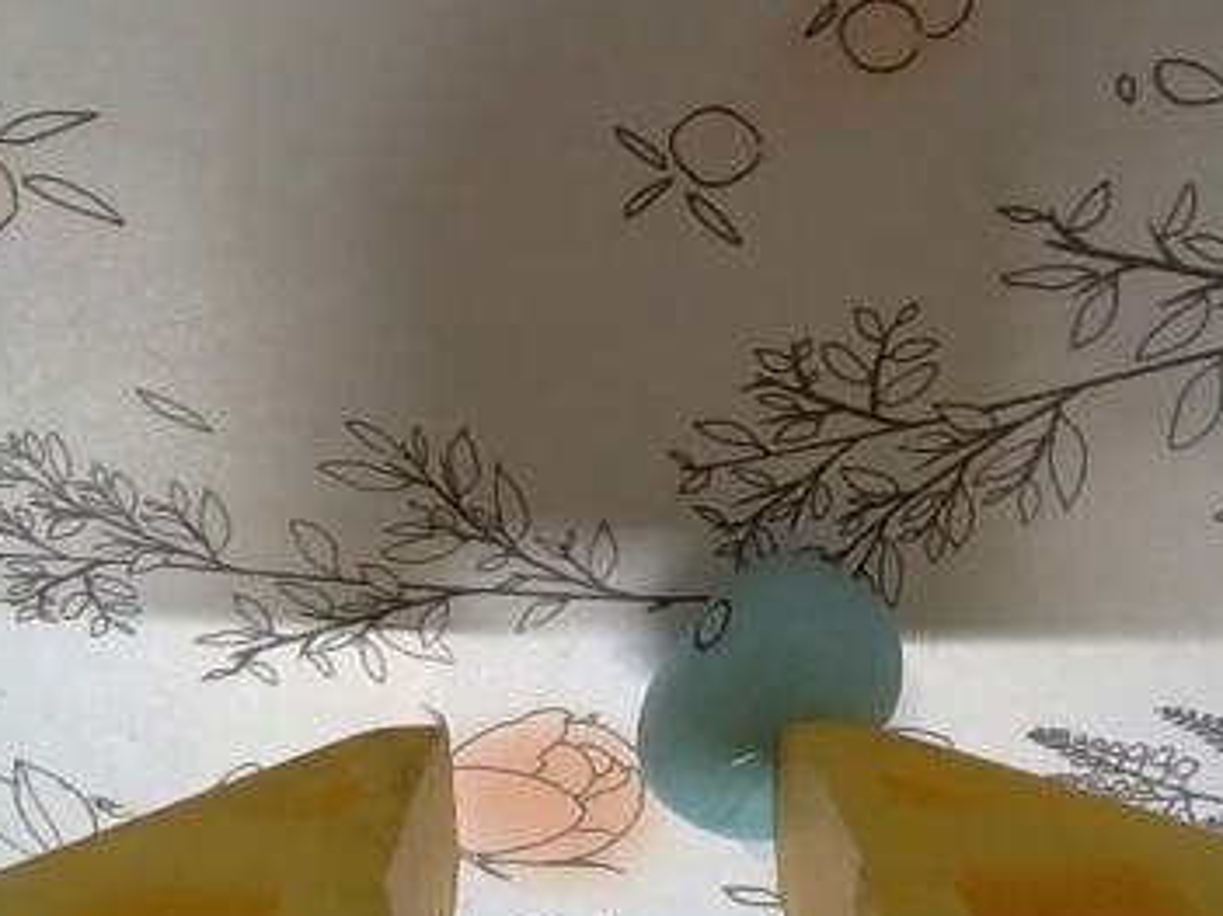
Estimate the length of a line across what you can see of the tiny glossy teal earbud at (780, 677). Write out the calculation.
Actual span ~ 2.3 cm
Edge pixels: (660, 799), (869, 589)
Apparent span = sqrt((869 - 660)**2 + (799 - 589)**2) = 296 px
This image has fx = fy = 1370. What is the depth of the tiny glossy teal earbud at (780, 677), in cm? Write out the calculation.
Distance from the camera = focal length * actual span / apparent span = 1370 * 2.3 / 296 = 10.6 cm
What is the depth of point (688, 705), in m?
0.10
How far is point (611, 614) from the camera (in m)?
0.10
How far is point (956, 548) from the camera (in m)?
0.10
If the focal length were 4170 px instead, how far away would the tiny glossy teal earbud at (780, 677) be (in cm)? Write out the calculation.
Distance from the camera = focal length * actual span / apparent span = 4170 * 2.3 / 296 = 32.4 cm
